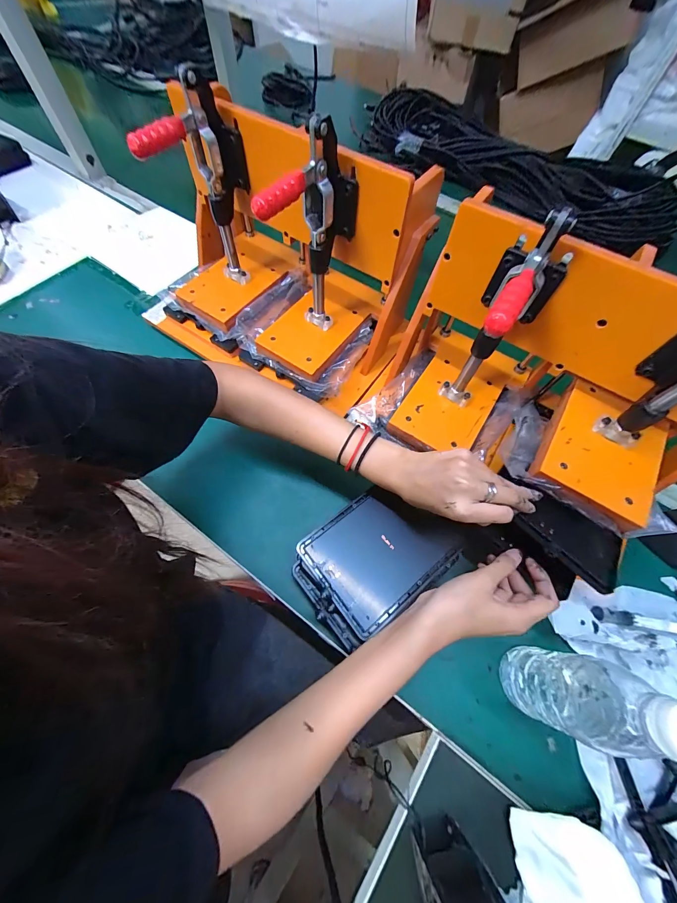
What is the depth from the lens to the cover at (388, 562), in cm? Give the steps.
Opposite edges: (329, 629), (458, 525)
Physical span across the line of sight: about 18.5 cm
Span in the image = sqrt((458 - 329)^2 + (629 - 525)^2) = 166 px
Focal length: about 320 px
Depth = focal length * physical span / span in the image = 320 * 18.5 / 166 = 35.7 cm
